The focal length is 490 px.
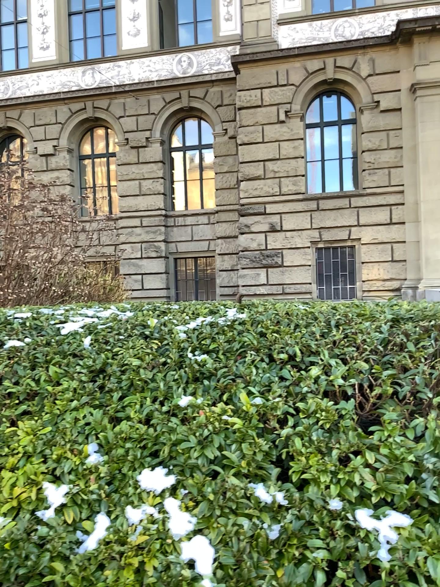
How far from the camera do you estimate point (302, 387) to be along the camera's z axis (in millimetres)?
2227

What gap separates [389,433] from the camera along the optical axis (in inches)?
75.2

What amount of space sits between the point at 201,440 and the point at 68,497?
1.81 ft

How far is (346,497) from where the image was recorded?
5.63ft

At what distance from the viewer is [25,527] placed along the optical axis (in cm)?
176

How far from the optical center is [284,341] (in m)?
2.57

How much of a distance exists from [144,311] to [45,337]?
67 cm

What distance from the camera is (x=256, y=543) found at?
1.62m

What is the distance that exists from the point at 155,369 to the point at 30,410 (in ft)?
2.03

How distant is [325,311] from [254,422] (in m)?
1.21

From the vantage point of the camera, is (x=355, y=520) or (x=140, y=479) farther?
(x=140, y=479)

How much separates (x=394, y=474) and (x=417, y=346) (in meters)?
0.85

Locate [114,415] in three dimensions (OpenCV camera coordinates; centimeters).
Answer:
(-47, 57, 217)

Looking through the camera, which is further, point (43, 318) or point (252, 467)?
point (43, 318)

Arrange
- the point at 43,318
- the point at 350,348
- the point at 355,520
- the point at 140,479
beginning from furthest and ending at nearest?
the point at 43,318, the point at 350,348, the point at 140,479, the point at 355,520

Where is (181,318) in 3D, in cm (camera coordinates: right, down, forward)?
(-24, 20, 304)

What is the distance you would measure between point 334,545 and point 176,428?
781 mm

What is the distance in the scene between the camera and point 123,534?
1.70 metres

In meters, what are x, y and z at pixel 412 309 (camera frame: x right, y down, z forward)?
(1.15, 0.13, 2.88)

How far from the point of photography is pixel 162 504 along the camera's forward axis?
1792mm

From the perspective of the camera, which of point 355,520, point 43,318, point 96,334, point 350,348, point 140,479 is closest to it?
point 355,520

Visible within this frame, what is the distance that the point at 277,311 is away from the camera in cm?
317
